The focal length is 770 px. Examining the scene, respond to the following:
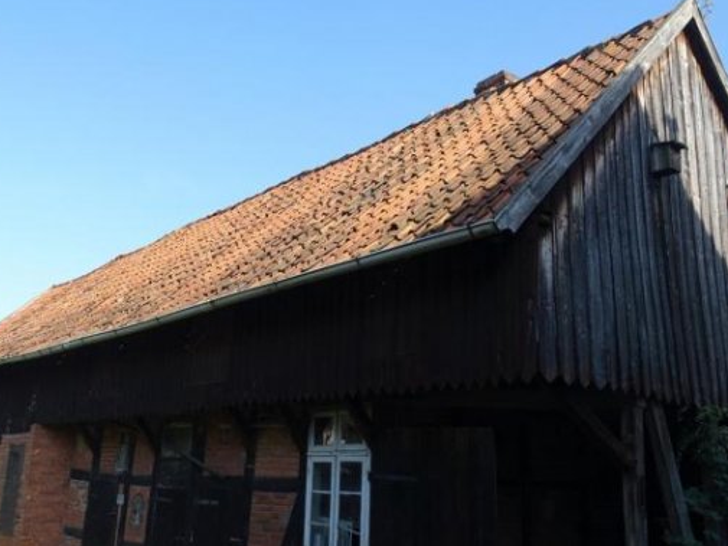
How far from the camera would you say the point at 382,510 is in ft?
25.0

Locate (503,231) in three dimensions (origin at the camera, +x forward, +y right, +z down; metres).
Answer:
(6.08, 1.09, -0.32)

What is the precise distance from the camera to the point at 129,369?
11451 mm

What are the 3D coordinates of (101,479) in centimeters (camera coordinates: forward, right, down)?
(1256, -441, 347)

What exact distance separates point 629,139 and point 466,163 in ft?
5.54

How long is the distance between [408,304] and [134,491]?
664 cm

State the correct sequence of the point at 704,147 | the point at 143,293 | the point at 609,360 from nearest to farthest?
the point at 609,360, the point at 704,147, the point at 143,293

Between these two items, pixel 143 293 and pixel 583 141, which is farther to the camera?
pixel 143 293

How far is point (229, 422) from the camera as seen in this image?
394 inches

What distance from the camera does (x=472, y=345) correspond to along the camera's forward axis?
6.63 metres

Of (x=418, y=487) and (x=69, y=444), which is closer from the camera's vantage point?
(x=418, y=487)

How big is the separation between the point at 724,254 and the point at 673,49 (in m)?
2.51

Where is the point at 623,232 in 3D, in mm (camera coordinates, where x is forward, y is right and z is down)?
(7720, 2548, -392)

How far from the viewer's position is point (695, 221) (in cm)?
910

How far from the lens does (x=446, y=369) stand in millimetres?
6764

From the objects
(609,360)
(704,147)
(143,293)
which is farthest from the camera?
(143,293)

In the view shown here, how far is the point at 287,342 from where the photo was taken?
854 centimetres

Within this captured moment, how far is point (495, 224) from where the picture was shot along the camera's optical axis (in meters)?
6.00

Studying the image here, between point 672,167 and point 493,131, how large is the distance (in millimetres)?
1932

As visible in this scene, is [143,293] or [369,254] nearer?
[369,254]

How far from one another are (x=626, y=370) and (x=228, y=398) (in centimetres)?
461

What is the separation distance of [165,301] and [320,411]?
3.32 meters

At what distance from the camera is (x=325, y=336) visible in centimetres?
806
